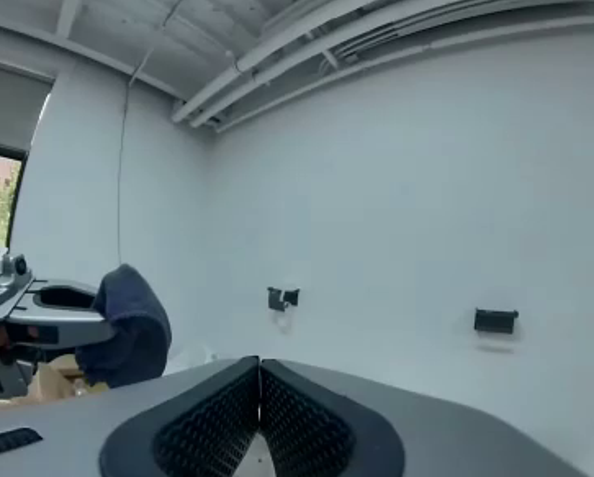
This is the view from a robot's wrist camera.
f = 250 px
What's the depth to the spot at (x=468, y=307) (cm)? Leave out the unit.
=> 96.1
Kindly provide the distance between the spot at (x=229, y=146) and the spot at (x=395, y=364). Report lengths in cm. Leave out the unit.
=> 204.4
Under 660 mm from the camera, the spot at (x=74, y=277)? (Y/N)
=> N
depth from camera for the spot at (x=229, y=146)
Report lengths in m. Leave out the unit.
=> 2.079
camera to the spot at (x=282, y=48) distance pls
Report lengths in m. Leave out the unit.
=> 1.453
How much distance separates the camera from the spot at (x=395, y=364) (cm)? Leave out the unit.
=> 109.4
